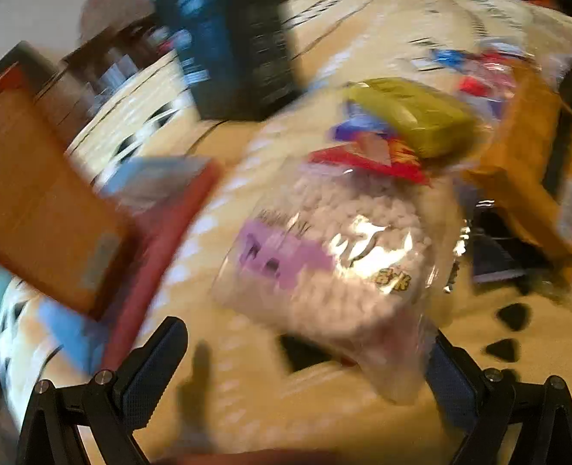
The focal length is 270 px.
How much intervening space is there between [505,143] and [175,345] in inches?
6.15

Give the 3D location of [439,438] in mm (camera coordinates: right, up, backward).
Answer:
(57, -78, -64)

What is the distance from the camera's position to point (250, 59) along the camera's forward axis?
18.6 centimetres

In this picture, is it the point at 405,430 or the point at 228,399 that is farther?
the point at 228,399

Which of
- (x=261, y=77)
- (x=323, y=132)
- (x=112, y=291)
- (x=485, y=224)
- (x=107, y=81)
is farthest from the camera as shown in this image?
(x=107, y=81)

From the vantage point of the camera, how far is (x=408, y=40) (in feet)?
0.86

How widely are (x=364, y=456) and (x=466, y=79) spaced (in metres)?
0.25

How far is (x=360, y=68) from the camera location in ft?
0.76

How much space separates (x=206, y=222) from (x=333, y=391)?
0.13 meters

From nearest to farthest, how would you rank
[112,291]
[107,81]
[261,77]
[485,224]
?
[485,224] < [112,291] < [261,77] < [107,81]

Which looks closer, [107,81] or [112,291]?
[112,291]

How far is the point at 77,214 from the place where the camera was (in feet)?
0.38

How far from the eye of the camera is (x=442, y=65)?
20.4 centimetres

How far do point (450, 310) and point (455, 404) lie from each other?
4.3cm

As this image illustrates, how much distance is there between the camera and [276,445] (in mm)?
81

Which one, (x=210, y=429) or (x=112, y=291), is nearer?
(x=210, y=429)

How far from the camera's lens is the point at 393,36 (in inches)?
10.95

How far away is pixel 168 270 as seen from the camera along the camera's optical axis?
6.26 inches

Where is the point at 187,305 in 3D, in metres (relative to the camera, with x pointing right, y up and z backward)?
(-0.055, -0.040, -0.136)

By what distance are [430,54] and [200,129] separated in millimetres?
276

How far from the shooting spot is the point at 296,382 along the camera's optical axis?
97 millimetres

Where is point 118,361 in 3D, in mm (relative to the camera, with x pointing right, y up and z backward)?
(-103, -76, -123)

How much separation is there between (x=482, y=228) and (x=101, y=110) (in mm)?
852
